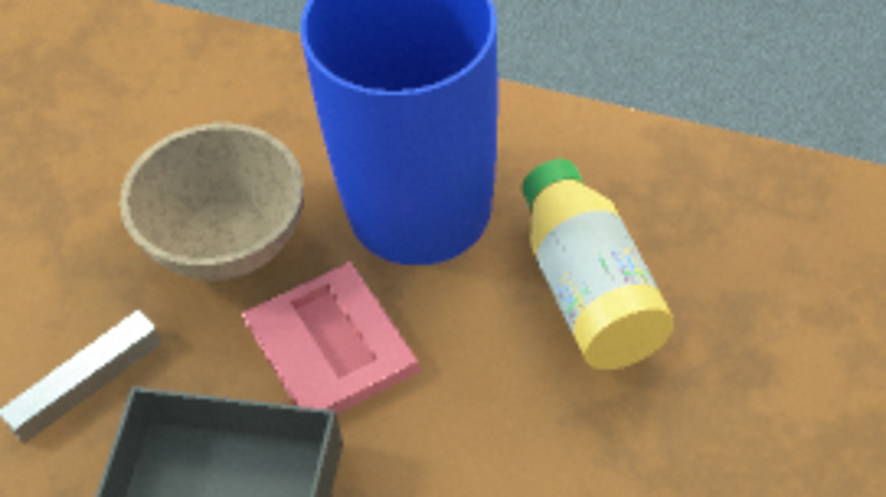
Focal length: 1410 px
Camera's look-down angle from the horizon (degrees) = 53
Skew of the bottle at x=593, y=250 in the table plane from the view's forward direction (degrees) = 15
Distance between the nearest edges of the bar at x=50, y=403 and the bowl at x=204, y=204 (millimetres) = 24
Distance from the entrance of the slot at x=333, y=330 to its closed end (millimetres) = 8
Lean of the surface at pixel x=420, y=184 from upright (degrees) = 2
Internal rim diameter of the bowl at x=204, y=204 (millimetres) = 80
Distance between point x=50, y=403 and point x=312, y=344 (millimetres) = 123
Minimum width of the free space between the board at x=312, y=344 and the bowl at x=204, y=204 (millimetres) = 16
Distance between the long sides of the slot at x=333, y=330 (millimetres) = 21
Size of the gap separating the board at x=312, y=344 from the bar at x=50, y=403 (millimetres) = 41
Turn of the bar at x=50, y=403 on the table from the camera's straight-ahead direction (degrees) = 52
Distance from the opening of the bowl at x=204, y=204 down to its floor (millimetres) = 35
